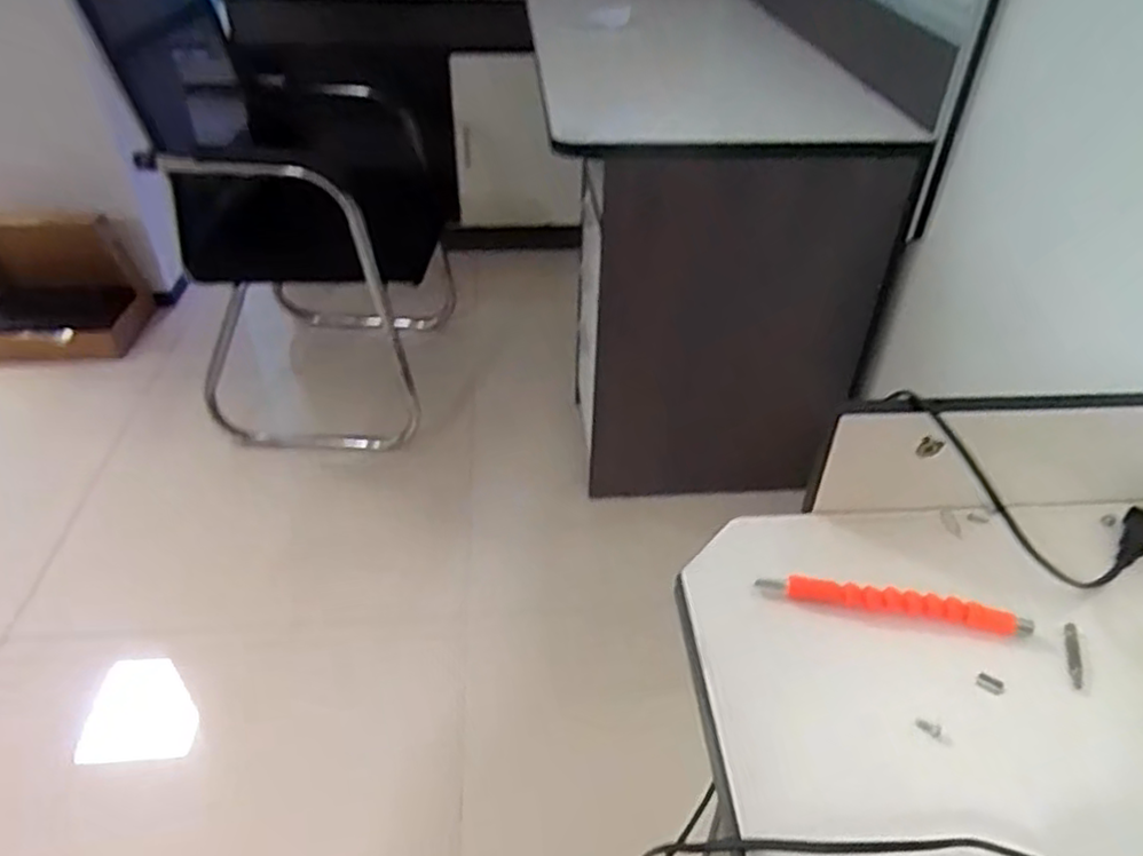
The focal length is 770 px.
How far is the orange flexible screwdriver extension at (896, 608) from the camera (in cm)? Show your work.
Endpoints: (755, 579), (1033, 629)
Actual size ≈ 18.5 cm
Size in the image = sqrt((1033 - 755)^2 + (629 - 579)^2) = 282 px
Depth = focal length * actual size / size in the image = 770 * 18.5 / 282 = 50.5 cm
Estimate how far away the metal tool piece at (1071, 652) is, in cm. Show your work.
Endpoints: (1068, 623), (1078, 690)
Actual size ≈ 4.2 cm
Size in the image = sqrt((1078 - 1068)^2 + (690 - 623)^2) = 68 px
Depth = focal length * actual size / size in the image = 770 * 4.2 / 68 = 47.6 cm
